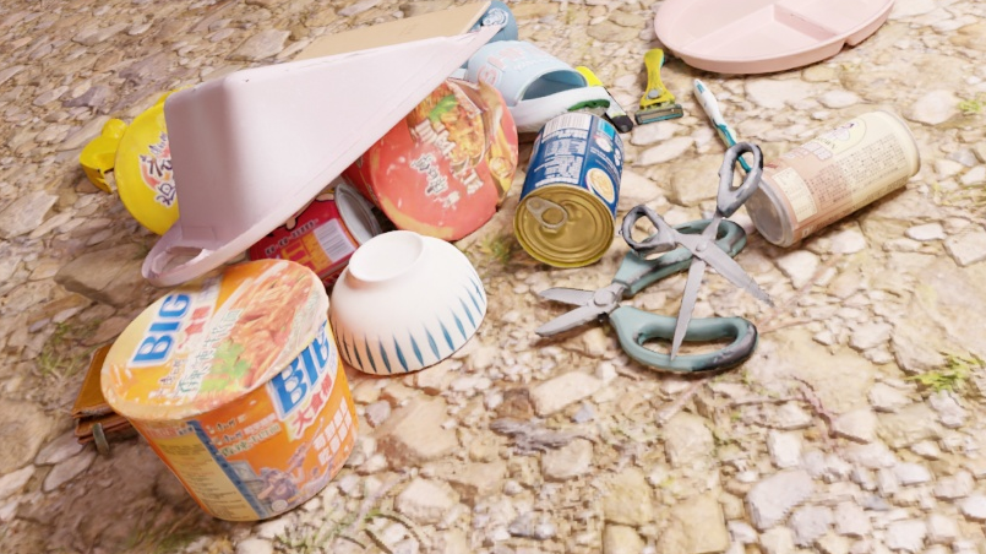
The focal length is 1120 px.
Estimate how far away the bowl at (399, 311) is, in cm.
82.8
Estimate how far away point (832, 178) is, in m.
0.77
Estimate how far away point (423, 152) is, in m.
0.89
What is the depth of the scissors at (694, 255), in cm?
75.6
